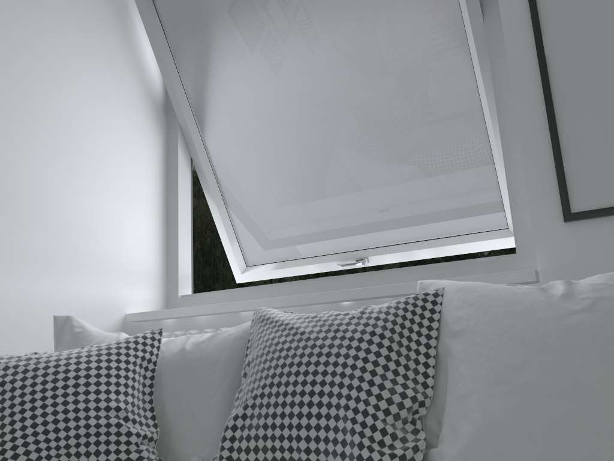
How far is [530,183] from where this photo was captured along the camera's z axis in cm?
142

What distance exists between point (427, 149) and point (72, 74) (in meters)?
1.32

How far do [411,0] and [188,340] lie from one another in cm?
131

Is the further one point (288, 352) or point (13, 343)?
point (13, 343)

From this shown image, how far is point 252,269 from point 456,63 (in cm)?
124

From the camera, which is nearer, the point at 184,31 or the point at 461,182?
the point at 461,182

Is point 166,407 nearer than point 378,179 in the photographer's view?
Yes

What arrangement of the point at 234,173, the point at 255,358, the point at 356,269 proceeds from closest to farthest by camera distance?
the point at 255,358 → the point at 234,173 → the point at 356,269

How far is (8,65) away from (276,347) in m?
1.32

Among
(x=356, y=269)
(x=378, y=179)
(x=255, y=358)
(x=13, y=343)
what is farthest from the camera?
(x=356, y=269)

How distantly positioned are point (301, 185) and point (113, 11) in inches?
40.9

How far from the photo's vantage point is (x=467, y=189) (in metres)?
1.94

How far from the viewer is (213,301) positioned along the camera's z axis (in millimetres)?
2055

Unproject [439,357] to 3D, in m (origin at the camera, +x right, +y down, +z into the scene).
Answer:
(0.27, 0.26, 1.07)

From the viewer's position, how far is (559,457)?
2.51 ft

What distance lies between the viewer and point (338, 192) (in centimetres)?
215

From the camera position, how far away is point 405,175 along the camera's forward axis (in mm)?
2014

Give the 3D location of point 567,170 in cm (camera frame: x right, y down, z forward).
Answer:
(67, -15, 137)

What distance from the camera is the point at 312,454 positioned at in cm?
99

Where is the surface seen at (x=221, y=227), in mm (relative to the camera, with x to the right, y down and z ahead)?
(-388, -15, 2416)

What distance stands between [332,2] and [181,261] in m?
1.16

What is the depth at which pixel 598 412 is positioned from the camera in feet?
2.54

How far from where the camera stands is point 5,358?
122 cm
